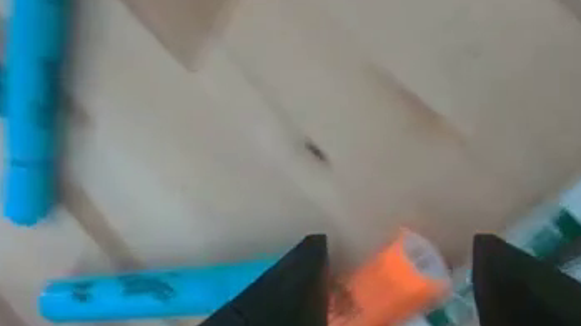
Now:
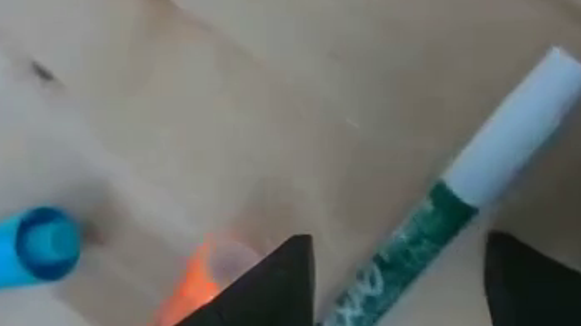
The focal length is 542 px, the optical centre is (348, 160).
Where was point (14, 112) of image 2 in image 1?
[283, 175]
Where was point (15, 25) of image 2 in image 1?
[302, 115]
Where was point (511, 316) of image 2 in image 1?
on the gripper
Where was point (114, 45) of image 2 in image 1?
[377, 140]
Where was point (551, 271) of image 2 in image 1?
on the gripper
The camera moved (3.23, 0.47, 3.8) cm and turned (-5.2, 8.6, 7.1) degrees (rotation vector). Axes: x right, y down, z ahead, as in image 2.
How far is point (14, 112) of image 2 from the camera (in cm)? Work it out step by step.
In image 1: (283, 175)
Lens distortion: small
With the camera's turn undone = (283, 175) rotated by (5.2, -8.6, -7.1) degrees = (198, 139)
Shift in x = 198 - 14 = 184 px
Pixels from centre = 198 - 348 = -150 px
Depth = (focal length × move right - pixels from centre × move ahead) / shift = (542 × 3.23 - (-150) × 3.8) / 184 = (1750.66 - (-570)) / 184 = 2320.66 / 184 = 12.6 cm
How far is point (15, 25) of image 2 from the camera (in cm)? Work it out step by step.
In image 1: (302, 115)
Lens distortion: small
With the camera's turn undone = (302, 115) rotated by (5.2, -8.6, -7.1) degrees = (209, 75)
Shift in x = 209 - 15 = 194 px
Pixels from centre = 209 - 348 = -139 px
Depth = (focal length × move right - pixels from centre × move ahead) / shift = (542 × 3.23 - (-139) × 3.8) / 194 = (1750.66 - (-528.2)) / 194 = 2278.86 / 194 = 11.7 cm
